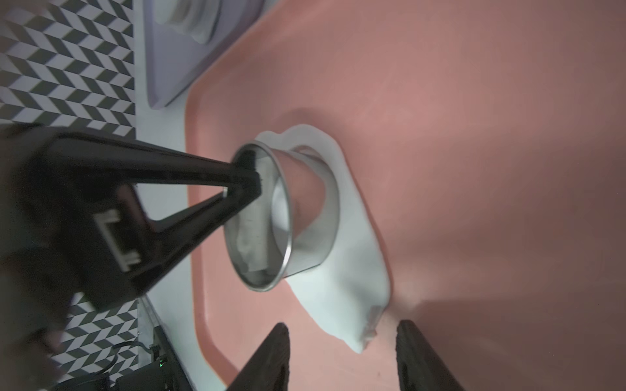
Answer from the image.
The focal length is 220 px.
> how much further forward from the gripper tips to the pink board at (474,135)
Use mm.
19 mm along the approach axis.
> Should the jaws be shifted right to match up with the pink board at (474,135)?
yes
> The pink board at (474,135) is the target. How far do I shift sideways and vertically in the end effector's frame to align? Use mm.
Go 49 mm to the right and 73 mm up.
